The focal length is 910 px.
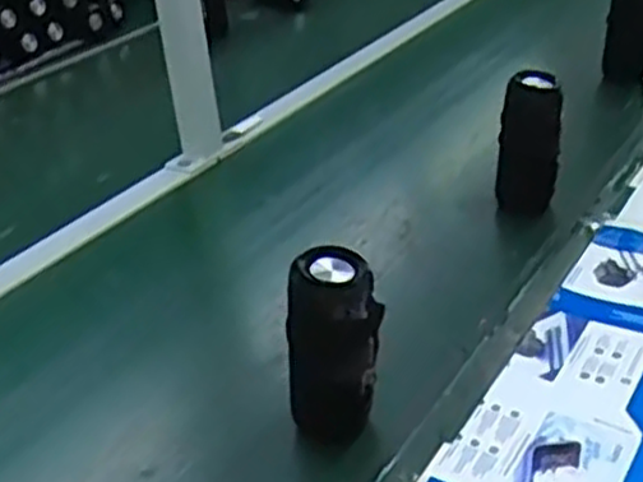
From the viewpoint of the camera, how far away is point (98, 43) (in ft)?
5.982

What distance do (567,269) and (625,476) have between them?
0.911 feet

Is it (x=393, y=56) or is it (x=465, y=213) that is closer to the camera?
(x=465, y=213)

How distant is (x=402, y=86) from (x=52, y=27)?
2.343 feet

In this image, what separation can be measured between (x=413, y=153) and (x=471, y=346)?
2.325ft

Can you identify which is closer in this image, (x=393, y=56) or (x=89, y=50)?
(x=393, y=56)

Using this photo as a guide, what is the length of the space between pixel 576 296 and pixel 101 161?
1.167 meters

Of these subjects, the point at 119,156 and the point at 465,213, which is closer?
the point at 465,213

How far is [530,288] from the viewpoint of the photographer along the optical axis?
84.5 cm

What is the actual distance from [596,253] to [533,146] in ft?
0.469

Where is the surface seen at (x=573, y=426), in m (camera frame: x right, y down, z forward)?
(0.193, 0.142, 0.692)

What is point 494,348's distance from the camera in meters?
0.790

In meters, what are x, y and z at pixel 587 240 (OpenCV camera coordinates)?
(0.273, -0.001, 0.927)

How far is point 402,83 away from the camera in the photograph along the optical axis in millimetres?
1479

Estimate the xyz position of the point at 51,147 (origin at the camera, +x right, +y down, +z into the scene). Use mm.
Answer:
(-513, -178, 1730)

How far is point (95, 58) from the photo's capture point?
1.774 metres

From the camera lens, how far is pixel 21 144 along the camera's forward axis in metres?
1.695

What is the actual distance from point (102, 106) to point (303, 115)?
61.9 centimetres

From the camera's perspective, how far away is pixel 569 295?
0.842m

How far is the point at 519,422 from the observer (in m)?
0.699

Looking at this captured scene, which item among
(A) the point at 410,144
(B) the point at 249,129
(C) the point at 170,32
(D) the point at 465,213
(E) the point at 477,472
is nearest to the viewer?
(E) the point at 477,472

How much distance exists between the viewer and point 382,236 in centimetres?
101.2

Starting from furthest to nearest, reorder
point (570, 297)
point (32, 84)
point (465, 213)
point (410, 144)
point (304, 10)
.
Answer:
point (304, 10) → point (32, 84) → point (410, 144) → point (465, 213) → point (570, 297)
